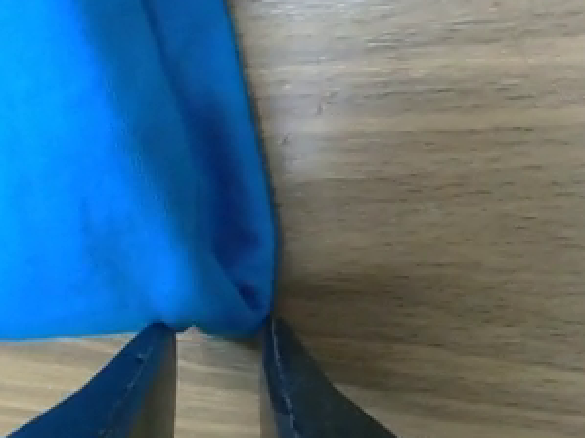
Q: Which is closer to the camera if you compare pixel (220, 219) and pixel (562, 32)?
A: pixel (562, 32)
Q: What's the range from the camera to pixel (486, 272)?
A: approximately 0.131 m
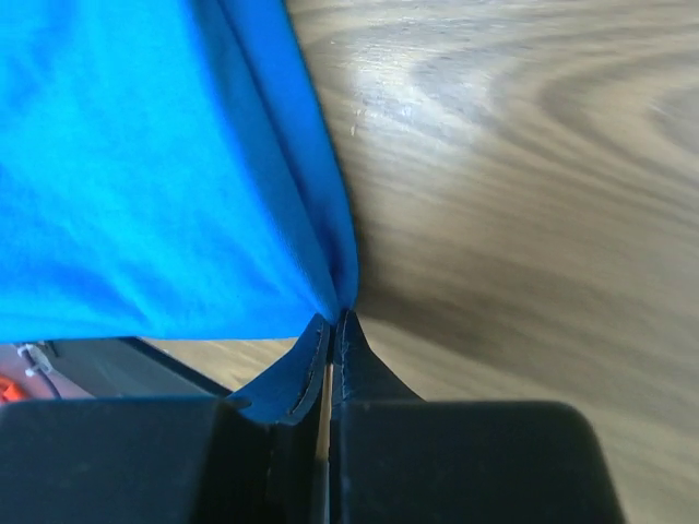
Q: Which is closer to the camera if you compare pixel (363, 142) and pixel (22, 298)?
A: pixel (363, 142)
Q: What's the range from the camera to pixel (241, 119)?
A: approximately 0.126 m
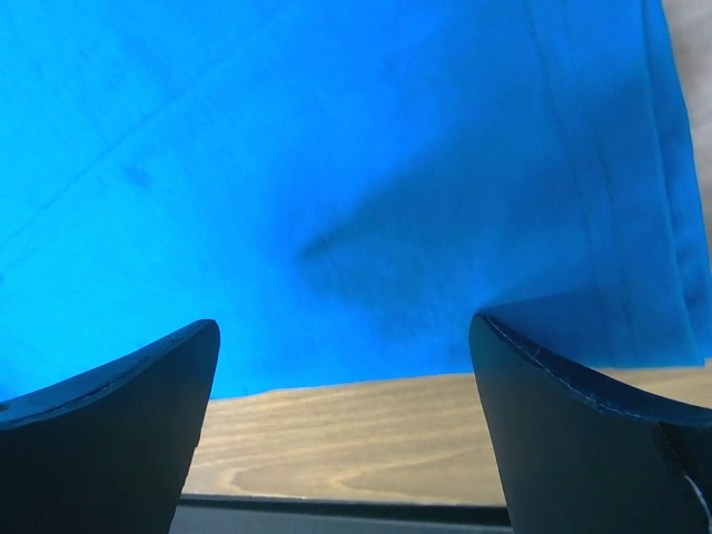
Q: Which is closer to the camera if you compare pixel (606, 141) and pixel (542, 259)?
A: pixel (606, 141)
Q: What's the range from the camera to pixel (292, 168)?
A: approximately 0.145 m
